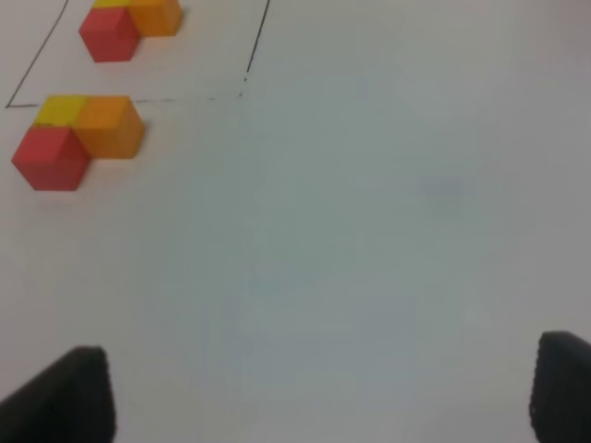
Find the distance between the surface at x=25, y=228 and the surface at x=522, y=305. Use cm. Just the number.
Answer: 38.5
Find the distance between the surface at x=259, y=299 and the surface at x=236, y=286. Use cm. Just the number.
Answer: 2.2
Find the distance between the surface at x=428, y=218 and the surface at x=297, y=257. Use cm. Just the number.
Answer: 10.4
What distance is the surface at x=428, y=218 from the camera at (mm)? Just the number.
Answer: 434
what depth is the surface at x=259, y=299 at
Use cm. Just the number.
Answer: 40.8
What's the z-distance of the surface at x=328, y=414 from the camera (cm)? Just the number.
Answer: 35.2
